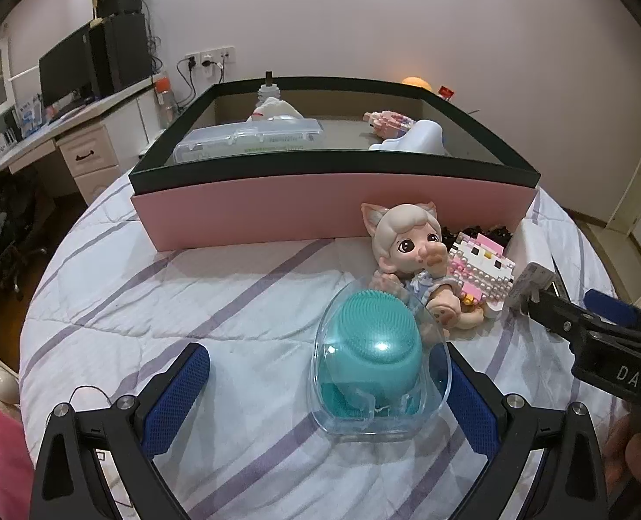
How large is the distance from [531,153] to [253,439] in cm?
196.6

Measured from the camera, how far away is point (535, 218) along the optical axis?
202 millimetres

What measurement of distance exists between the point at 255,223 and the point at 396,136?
0.18 m

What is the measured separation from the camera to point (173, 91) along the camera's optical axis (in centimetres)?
100.2

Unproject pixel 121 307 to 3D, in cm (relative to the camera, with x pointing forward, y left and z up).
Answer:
(12.3, 11.6, -2.7)

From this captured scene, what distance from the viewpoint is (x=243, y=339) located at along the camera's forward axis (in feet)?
0.39

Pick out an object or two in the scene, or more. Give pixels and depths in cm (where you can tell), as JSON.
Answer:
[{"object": "pink storage box", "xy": [324, 203], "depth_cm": 14.7}, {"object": "monitor", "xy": [68, 77]}, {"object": "cat-eared doll", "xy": [411, 251], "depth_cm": 12.5}, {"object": "clear case", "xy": [378, 364]}]

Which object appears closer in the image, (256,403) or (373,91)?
(256,403)

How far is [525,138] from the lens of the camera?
1.17 meters

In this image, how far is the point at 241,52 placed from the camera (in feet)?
3.00

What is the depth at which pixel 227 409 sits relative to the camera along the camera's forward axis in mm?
96

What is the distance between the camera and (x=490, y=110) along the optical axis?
108.9 cm

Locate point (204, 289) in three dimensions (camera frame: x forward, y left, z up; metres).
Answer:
(0.137, 0.064, -0.016)

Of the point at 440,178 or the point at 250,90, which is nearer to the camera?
the point at 440,178

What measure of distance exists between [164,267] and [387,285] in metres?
0.13

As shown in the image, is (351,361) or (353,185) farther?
(353,185)

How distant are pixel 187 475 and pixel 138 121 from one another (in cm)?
124.5

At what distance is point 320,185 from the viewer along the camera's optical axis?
0.14 m
